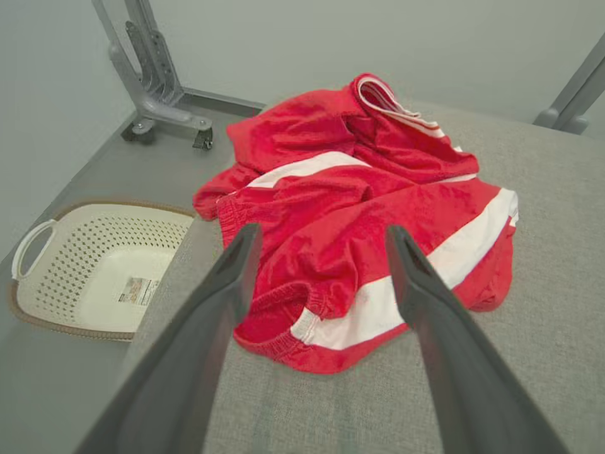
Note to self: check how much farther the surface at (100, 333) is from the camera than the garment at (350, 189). ~21.0 centimetres
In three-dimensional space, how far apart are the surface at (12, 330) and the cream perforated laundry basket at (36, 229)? ~23.7 centimetres
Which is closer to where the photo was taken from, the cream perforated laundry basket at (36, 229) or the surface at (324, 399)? The surface at (324, 399)
